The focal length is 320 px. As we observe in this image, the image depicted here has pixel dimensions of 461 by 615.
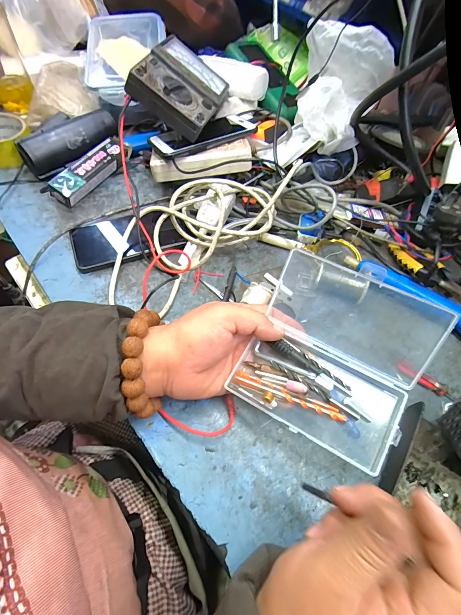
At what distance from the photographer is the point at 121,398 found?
273mm

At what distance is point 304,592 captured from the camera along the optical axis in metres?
0.18

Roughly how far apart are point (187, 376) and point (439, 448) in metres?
0.25

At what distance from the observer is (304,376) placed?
1.000 feet

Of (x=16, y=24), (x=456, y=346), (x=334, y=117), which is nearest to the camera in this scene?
(x=456, y=346)

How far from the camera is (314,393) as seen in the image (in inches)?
11.78

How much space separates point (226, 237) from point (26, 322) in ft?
0.84

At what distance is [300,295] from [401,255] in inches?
6.33

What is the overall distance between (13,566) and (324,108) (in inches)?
22.19

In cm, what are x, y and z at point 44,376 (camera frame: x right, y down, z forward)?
(-16.3, 6.1, 27.7)

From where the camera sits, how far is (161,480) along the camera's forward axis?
0.44m

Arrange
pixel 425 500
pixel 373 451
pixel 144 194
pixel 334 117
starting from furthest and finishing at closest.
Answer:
pixel 144 194 > pixel 334 117 > pixel 373 451 > pixel 425 500

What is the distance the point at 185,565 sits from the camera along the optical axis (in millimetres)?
379

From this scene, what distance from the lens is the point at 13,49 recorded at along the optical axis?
1.855 feet

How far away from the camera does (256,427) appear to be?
32.9cm

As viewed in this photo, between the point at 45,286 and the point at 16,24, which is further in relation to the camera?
the point at 16,24

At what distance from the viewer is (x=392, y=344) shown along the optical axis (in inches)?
15.57

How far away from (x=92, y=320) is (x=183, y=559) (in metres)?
0.31

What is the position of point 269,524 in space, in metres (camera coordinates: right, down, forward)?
(0.035, 0.195, 0.285)

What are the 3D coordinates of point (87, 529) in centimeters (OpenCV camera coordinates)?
(-12.5, 19.4, 27.6)

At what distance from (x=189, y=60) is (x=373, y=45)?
0.27 metres

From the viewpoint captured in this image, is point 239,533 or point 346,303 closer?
point 239,533

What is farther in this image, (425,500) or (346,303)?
(346,303)
